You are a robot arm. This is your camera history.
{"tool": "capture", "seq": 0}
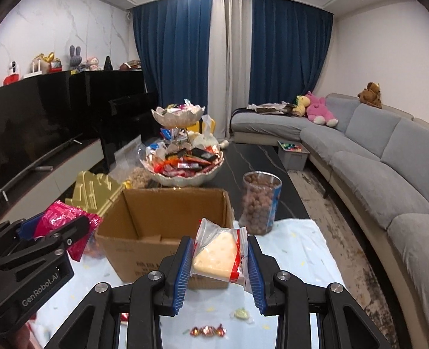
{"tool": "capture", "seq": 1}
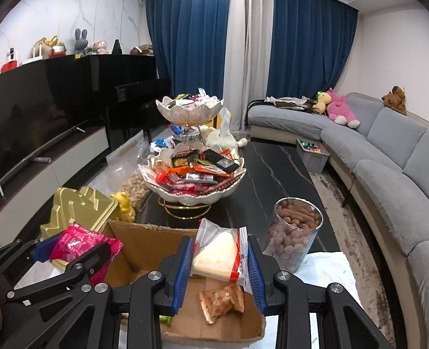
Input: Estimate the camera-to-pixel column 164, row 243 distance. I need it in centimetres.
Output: 26.6 cm
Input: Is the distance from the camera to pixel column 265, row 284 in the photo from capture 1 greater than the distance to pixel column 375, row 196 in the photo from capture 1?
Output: No
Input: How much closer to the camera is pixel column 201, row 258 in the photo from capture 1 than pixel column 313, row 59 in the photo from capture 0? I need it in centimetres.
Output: 193.9 cm
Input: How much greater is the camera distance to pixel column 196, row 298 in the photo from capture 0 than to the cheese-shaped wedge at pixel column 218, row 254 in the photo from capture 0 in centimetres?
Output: 19.1 cm
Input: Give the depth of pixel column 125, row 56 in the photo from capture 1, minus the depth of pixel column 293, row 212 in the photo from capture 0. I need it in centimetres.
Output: 106.0 cm
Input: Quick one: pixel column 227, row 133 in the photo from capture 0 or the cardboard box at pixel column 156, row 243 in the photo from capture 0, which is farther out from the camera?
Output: Pixel column 227, row 133 in the photo from capture 0
